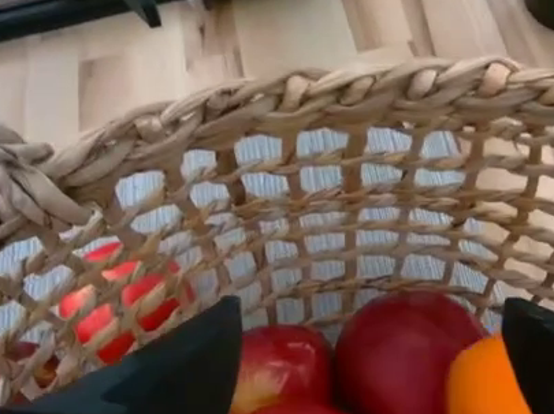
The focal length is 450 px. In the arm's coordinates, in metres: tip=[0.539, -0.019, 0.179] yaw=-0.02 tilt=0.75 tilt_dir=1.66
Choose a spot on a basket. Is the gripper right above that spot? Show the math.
Basket: at (387, 230)
Spot straight below the gripper: (383, 359)
Error right in the picture ≈ 0.004 m
Error up in the picture ≈ 0.064 m
Picture right, in the arm's axes = (cos(yaw), sin(yaw)) = (cos(-0.02), sin(-0.02)) = (1.000, -0.020)
Picture up, in the arm's axes = (-sin(yaw), cos(yaw)) = (0.020, 1.000)
Move = error right × picture right + error up × picture up = 0.004 × (1.000, -0.020) + 0.064 × (0.020, 1.000) = (0.005, 0.064) m
New position = tip + move = (0.539, -0.019) + (0.005, 0.064) = (0.544, 0.045) m
Length of the move = √(0.005² + 0.064²) = 0.064 m
Lined up (within 0.02 m)? 0.064 ≥ 0.02, so no
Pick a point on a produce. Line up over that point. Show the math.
Produce: at (405, 335)
Spot straight below the gripper: (383, 359)
Error right in the picture ≈ 0.010 m
Error up in the picture ≈ 0.011 m
Picture right, in the arm's axes = (cos(yaw), sin(yaw)) = (cos(-0.02), sin(-0.02)) = (1.000, -0.020)
Picture up, in the arm's axes = (-sin(yaw), cos(yaw)) = (0.020, 1.000)
Move = error right × picture right + error up × picture up = 0.010 × (1.000, -0.020) + 0.011 × (0.020, 1.000) = (0.010, 0.011) m
New position = tip + move = (0.539, -0.019) + (0.010, 0.011) = (0.549, -0.008) m
Length of the move = √(0.010² + 0.011²) = 0.015 m
Already lined up (within 0.02 m)? 0.015 < 0.02, so yes
